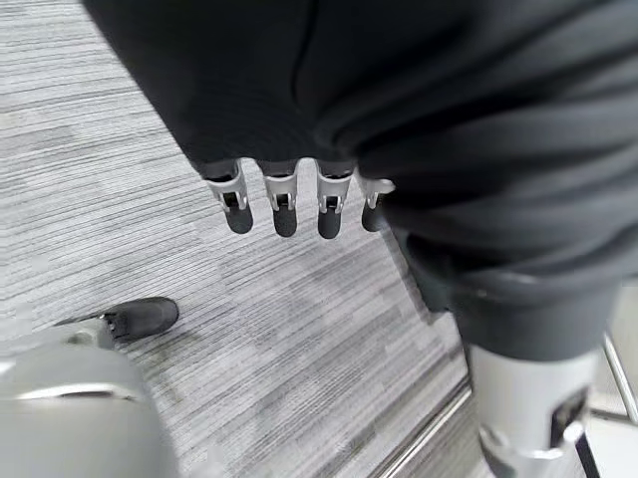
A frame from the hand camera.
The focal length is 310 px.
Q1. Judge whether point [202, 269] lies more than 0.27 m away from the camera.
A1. Yep.

